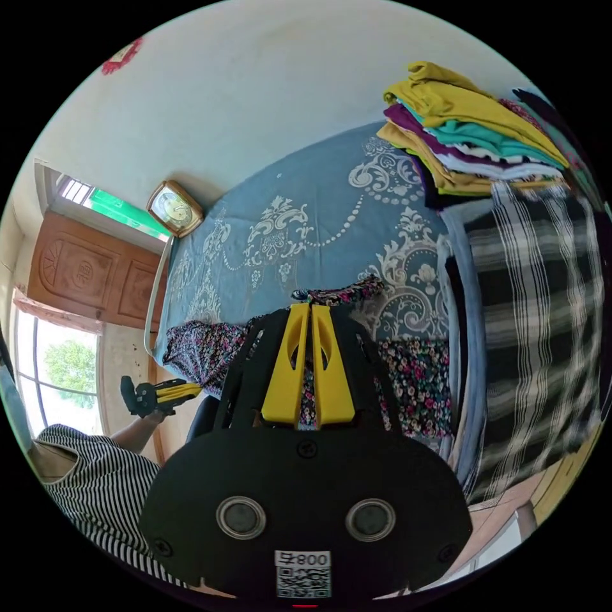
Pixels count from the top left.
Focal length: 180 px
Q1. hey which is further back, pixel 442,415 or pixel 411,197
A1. pixel 411,197

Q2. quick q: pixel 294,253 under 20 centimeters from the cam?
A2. nope

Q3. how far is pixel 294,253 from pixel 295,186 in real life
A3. 28.3 centimeters

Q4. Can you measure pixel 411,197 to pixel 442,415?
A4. 44.7 centimeters

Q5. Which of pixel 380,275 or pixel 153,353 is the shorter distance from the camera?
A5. pixel 380,275

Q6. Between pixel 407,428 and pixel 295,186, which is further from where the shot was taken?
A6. pixel 295,186

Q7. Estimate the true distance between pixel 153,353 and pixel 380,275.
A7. 134.0 centimeters

